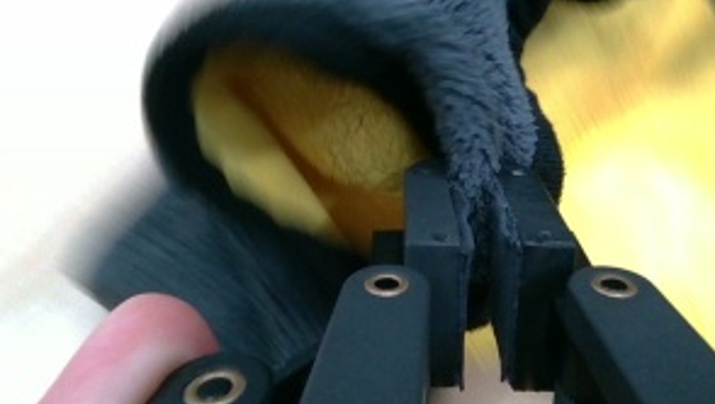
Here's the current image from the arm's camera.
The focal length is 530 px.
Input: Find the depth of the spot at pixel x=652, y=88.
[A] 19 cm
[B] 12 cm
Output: A
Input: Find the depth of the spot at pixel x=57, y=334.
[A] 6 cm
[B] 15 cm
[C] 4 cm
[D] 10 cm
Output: B
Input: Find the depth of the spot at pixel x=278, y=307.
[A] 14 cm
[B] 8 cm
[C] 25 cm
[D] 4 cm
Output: A
